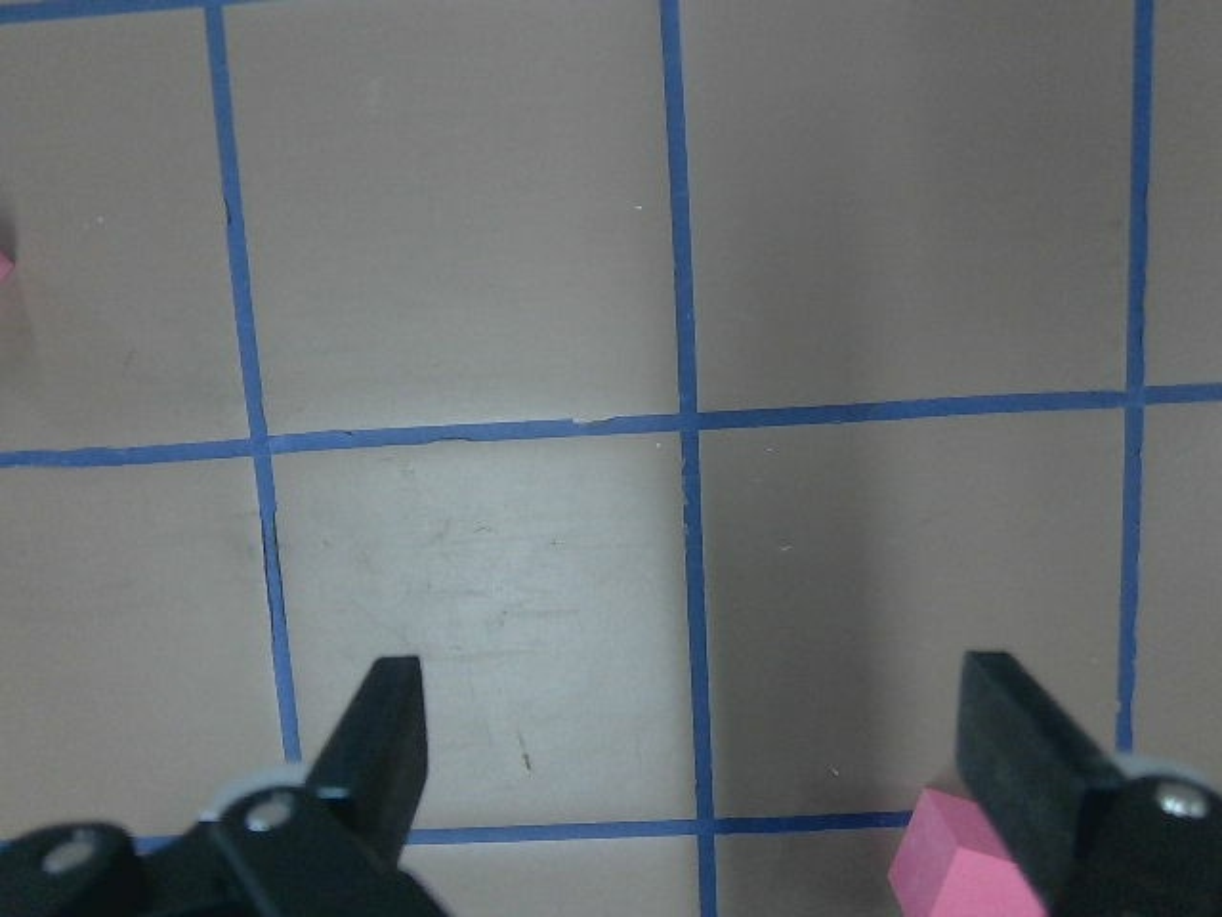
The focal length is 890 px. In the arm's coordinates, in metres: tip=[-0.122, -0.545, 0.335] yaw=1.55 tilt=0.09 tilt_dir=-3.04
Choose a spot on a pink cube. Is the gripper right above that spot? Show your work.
Pink cube: pixel (951, 870)
Going straight down, the gripper lands at: (669, 456)
Gap right in the picture ≈ 0.140 m
Gap up in the picture ≈ -0.205 m
Picture right, in the arm's axes = (cos(yaw), sin(yaw)) = (cos(1.55), sin(1.55)) = (0.021, 1.000)
Picture up, in the arm's axes = (-sin(yaw), cos(yaw)) = (-1.000, 0.021)
Move = gap right · picture right + gap up · picture up = 0.140 · (0.021, 1.000) + (-0.205) · (-1.000, 0.021) = (0.208, 0.136) m
Target = tip + move = (-0.122, -0.545) + (0.208, 0.136) = (0.086, -0.409) m
Length of the move = √(0.208² + 0.136²) = 0.249 m
Lined up (within 0.02 m)? 0.249 ≥ 0.02, so no
